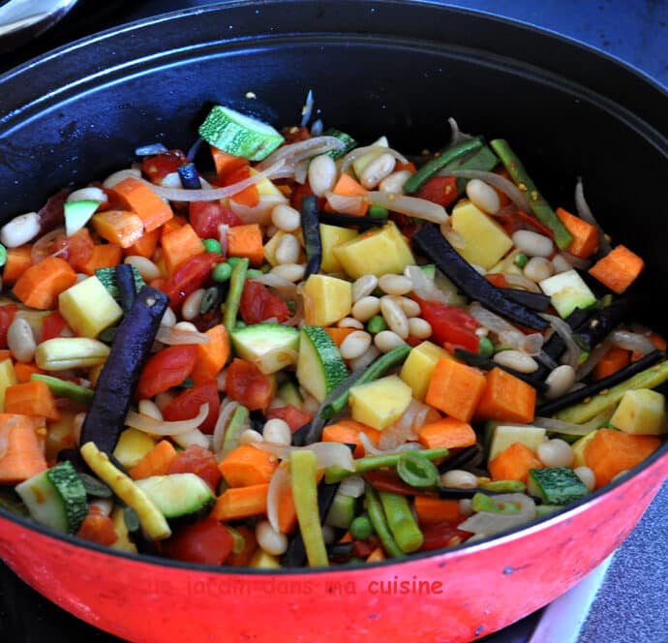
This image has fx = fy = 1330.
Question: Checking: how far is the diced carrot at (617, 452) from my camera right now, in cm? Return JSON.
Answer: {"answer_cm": 39.7}

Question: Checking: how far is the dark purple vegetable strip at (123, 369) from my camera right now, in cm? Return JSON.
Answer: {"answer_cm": 41.7}

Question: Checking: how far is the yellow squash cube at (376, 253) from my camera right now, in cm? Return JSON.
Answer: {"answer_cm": 45.7}

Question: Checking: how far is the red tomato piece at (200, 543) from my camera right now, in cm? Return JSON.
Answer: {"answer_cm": 38.2}

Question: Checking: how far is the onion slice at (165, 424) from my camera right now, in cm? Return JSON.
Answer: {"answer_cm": 41.5}

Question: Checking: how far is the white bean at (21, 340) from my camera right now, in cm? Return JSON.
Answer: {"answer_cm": 42.9}

